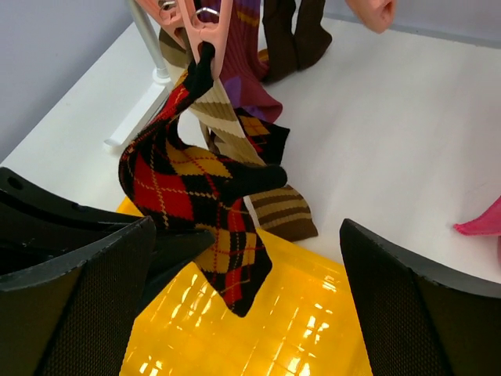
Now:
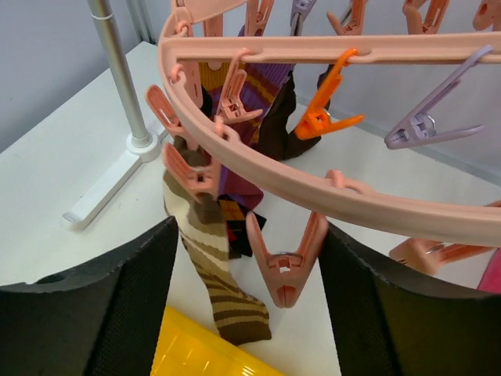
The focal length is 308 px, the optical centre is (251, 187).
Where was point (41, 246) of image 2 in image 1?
[91, 170]
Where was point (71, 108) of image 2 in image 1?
[106, 59]
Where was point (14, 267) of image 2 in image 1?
[72, 188]
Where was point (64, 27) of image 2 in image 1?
out of view
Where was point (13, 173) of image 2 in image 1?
[65, 118]
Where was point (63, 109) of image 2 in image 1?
[100, 61]
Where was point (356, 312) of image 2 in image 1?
on the gripper
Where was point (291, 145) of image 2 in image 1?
[304, 51]
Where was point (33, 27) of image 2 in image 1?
out of view
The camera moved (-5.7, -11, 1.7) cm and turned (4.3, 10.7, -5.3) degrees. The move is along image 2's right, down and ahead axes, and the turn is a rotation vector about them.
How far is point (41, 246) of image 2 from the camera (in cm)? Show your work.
In image 1: (91, 170)
Lens distortion: small
With the camera's turn undone = (91, 170) rotated by (-4.3, -10.7, 5.3) degrees = (11, 173)
Parallax in y = 173 − 246 = -73 px
Pixels from centre = 173 − 187 = -14 px
Depth = (focal length × move down − pixels from centre × move ahead) / parallax = (308 × (-11) − (-14) × 1.7) / (-73) = (-3388 − (-23.8)) / (-73) = -3364.2 / (-73) = 46.1 cm
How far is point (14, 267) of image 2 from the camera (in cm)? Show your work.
In image 1: (72, 188)
Lens distortion: small
With the camera's turn undone = (72, 188) rotated by (-4.3, -10.7, 5.3) degrees = (-16, 191)
Parallax in y = 191 − 267 = -76 px
Pixels from centre = 191 − 187 = 4 px
Depth = (focal length × move down − pixels from centre × move ahead) / parallax = (308 × (-11) − 4 × 1.7) / (-76) = (-3388 − 6.8) / (-76) = -3394.8 / (-76) = 44.7 cm
